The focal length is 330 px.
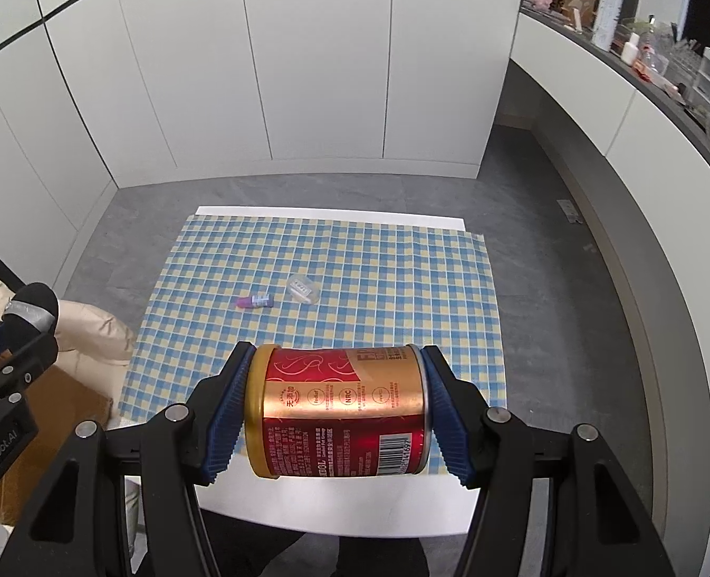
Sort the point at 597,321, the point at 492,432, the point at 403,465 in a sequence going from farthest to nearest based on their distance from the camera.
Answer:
the point at 597,321 → the point at 403,465 → the point at 492,432

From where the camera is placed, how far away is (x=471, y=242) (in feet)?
1.966

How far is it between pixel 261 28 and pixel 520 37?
0.880 metres

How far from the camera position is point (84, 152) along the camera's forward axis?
1024 millimetres

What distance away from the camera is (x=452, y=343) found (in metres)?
0.493

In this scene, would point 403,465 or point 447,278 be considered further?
point 447,278

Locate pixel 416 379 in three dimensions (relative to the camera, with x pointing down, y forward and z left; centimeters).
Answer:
(2.9, 9.9, -2.0)

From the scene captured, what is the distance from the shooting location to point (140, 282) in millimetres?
1065

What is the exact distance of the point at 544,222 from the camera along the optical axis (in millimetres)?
1294

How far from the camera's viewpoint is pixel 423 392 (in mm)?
96

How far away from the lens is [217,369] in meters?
0.458

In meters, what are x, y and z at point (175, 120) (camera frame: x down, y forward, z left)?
(-0.687, 1.069, 0.729)

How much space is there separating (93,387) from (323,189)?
1.129 m

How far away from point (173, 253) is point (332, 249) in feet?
1.033

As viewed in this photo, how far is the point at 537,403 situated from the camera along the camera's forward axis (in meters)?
0.895

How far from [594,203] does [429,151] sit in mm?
883

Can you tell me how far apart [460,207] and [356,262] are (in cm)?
91.7

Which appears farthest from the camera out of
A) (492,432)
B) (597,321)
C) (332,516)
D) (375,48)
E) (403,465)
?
(597,321)

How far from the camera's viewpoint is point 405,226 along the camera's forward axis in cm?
61.3

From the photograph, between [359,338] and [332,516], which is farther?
[359,338]

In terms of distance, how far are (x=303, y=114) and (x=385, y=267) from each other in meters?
0.866

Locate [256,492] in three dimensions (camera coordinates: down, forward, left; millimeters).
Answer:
(281, 370, 129)

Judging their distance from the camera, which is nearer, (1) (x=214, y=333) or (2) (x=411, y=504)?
(2) (x=411, y=504)
